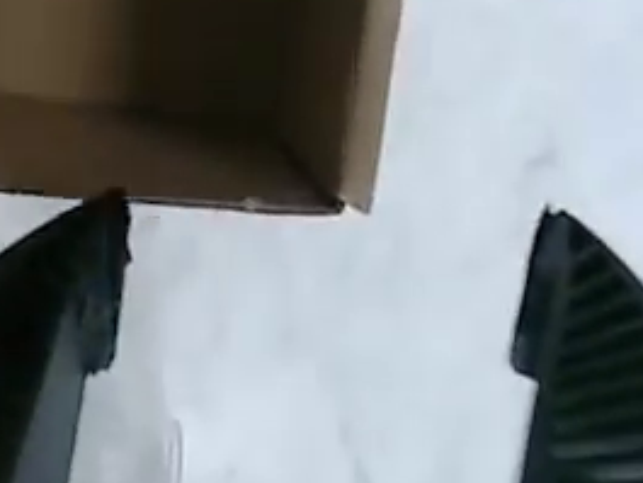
Find the distance between the spot at <464, 49> and the spot at <110, 32>. (in mm) A rough figure will do. Just the number. 61
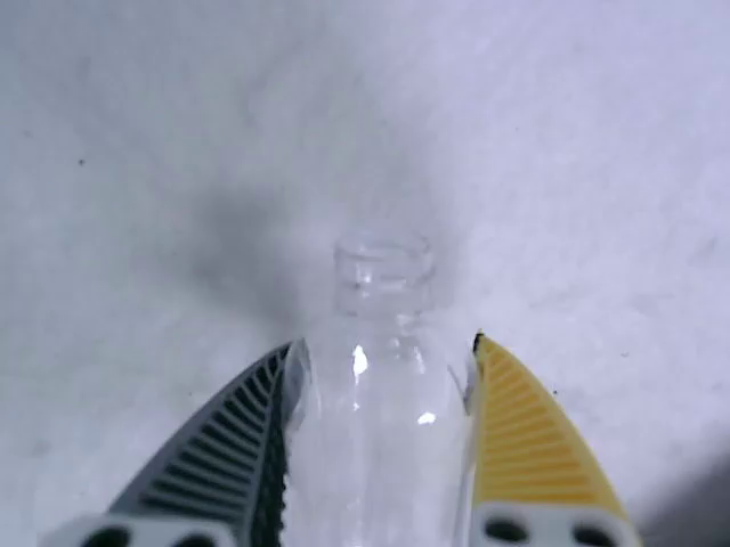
Find the distance between the spot at <157, 439> and the spot at <582, 98>. (in mm) A rough figure will do. Just the number. 139
